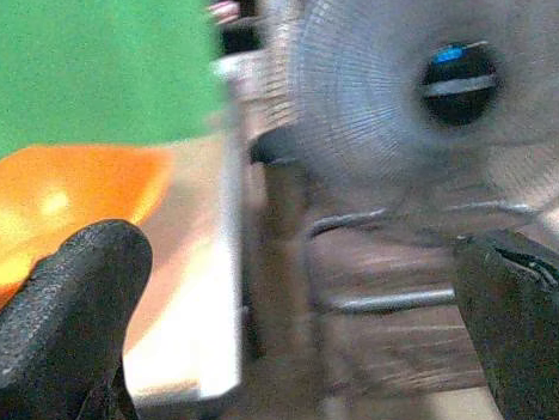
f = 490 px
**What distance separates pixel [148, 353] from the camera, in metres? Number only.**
0.283

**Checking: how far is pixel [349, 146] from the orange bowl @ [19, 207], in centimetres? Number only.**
37.7

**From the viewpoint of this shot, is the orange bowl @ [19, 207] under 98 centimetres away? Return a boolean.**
true

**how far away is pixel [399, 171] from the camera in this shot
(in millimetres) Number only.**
626

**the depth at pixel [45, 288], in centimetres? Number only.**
6.9

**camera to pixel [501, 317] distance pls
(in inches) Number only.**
3.3

